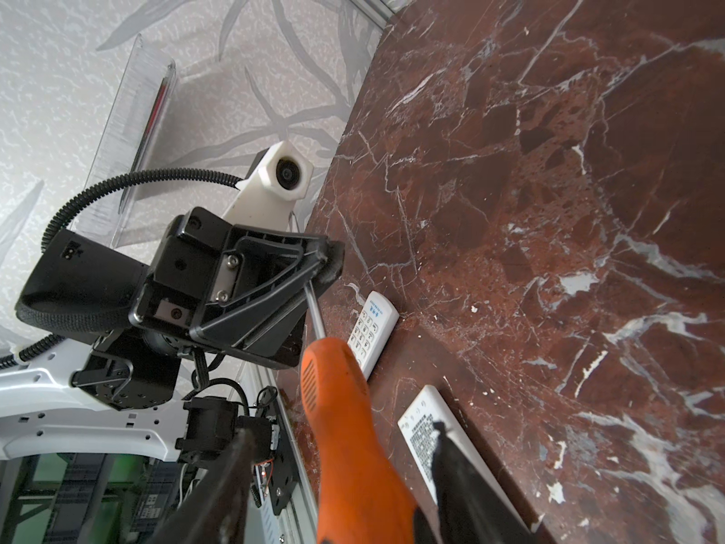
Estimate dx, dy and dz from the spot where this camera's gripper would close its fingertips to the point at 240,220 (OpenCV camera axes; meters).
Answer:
(-0.076, -0.084, 0.111)

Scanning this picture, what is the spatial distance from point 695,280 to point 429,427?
0.607 ft

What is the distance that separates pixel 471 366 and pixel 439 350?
3.6 cm

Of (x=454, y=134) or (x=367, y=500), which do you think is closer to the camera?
(x=367, y=500)

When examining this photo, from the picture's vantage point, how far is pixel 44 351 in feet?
0.826

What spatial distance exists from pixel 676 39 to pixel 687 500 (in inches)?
10.07

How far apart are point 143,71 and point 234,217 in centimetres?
45.4

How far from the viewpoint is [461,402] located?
0.855 feet

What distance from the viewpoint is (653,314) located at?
18.6cm

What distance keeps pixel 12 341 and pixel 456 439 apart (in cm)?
82.1

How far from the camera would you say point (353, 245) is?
1.589ft

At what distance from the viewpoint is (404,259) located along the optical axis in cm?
37.5

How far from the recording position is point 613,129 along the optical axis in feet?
0.766

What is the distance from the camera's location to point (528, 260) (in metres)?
0.253

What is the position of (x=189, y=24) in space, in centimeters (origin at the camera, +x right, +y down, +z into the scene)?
(-32.1, -42.9, 54.6)

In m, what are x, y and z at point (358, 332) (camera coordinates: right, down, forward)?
(-0.006, 0.068, 0.367)

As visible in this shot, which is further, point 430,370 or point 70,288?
point 430,370

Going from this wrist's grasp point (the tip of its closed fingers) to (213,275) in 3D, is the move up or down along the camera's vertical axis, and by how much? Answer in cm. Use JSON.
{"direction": "up", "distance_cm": 4.9}

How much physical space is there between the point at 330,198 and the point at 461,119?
311 millimetres

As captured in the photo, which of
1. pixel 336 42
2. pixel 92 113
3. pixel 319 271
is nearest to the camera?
pixel 319 271

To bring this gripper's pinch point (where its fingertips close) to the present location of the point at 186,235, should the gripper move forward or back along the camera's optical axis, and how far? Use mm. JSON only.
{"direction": "forward", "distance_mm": 70}

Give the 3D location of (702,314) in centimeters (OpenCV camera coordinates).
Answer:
(17.3, 2.1, 17.2)

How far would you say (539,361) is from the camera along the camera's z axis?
224 millimetres

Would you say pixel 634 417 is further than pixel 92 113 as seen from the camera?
No

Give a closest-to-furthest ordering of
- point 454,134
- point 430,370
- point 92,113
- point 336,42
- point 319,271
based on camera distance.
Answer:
point 319,271 < point 430,370 < point 454,134 < point 92,113 < point 336,42

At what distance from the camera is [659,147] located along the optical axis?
0.208 meters

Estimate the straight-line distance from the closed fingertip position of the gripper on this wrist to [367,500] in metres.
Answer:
0.031
